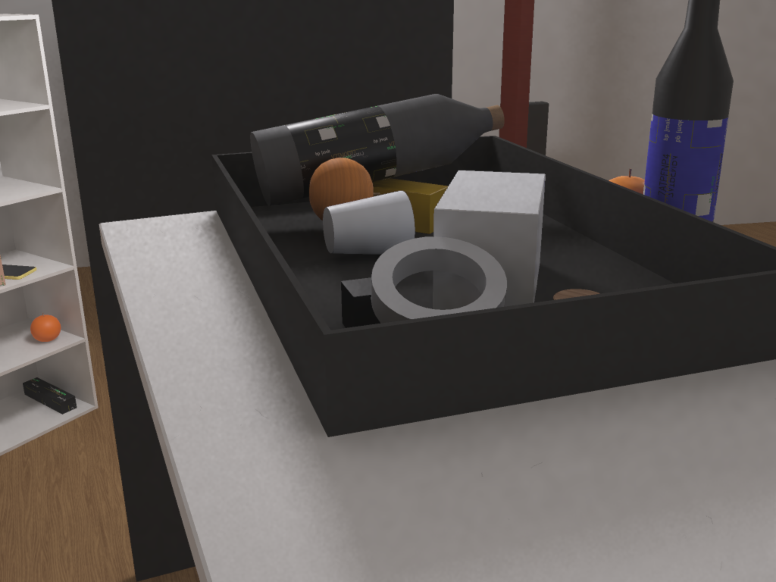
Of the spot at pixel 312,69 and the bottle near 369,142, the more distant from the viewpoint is the spot at pixel 312,69.
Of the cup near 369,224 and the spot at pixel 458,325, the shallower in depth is the spot at pixel 458,325.
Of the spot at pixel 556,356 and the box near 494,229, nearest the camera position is the spot at pixel 556,356.
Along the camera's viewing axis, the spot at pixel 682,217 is 78.1cm out.
